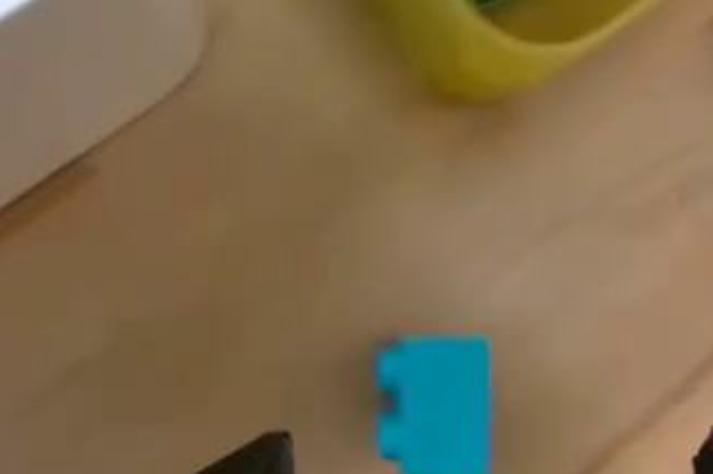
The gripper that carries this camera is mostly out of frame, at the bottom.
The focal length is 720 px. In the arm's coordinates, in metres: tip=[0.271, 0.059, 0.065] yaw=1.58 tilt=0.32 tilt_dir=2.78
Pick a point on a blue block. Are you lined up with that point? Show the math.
Blue block: at (437, 406)
Going straight down, the gripper lands at: (447, 408)
Offset right in the image ≈ -0.002 m
Offset up in the image ≈ 0.000 m
Image right, in the arm's axes = (cos(yaw), sin(yaw)) = (cos(1.58), sin(1.58)) = (-0.009, 1.000)
Image up, in the arm's axes = (-sin(yaw), cos(yaw)) = (-1.000, -0.009)
Move = offset right × image right + offset up × image up = -0.002 × (-0.009, 1.000) + 0.000 × (-1.000, -0.009) = (0.000, -0.002) m
Goal = tip + move = (0.271, 0.059) + (0.000, -0.002) = (0.271, 0.057) m
Length of the move = √(0.000² + (-0.002)²) = 0.002 m
Lined up (within 0.02 m)? 0.002 < 0.02, so yes
